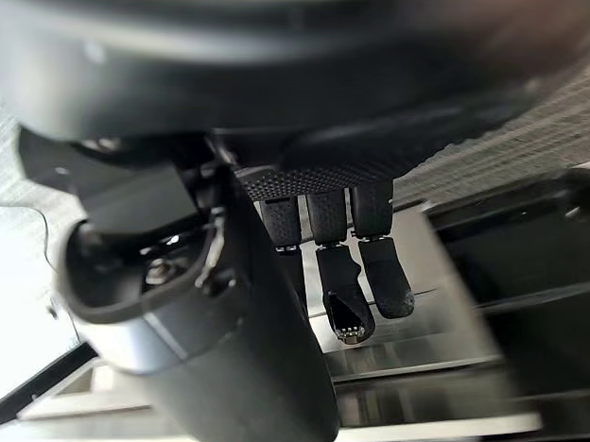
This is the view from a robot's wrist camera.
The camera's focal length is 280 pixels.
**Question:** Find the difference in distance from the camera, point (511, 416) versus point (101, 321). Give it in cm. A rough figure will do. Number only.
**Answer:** 6

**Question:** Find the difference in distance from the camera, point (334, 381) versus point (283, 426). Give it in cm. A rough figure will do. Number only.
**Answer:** 6

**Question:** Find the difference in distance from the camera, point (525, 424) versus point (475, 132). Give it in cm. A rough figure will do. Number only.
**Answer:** 4

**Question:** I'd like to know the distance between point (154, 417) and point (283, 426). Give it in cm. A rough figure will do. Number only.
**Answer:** 14

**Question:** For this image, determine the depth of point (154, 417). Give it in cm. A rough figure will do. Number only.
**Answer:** 16

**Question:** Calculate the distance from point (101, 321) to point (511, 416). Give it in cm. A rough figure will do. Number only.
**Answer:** 14

